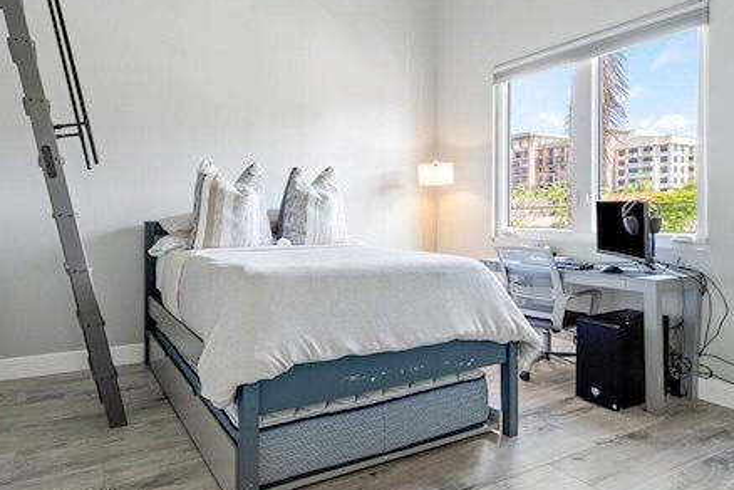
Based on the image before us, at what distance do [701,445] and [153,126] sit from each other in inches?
136

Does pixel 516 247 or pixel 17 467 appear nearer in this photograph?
pixel 17 467

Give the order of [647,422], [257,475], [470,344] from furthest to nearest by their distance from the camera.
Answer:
[647,422]
[470,344]
[257,475]

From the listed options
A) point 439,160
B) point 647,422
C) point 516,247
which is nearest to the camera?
point 647,422

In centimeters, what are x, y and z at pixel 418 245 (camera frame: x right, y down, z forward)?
(45, 0, 462)

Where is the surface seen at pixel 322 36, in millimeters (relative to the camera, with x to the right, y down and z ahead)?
(-371, -1699, 3966)

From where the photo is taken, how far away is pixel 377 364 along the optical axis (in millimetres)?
1913

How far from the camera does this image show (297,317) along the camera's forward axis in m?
1.70

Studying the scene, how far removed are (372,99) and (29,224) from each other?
9.21ft

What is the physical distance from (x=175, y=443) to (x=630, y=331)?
2311mm

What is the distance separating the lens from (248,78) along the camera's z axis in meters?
3.61

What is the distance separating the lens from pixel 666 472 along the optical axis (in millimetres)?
2107

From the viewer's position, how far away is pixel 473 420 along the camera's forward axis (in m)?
2.29

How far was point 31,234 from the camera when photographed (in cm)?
288

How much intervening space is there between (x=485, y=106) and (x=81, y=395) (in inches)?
142

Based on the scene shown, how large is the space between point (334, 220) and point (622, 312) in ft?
5.69

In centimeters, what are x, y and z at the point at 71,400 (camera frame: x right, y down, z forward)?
(-161, 84, 255)

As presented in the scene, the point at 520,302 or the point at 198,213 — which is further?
the point at 520,302

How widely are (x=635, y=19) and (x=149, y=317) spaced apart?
357 centimetres

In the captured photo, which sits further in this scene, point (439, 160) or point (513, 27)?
point (439, 160)

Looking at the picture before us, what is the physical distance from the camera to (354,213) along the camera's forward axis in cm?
422

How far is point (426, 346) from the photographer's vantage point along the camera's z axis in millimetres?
2041

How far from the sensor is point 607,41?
3356mm
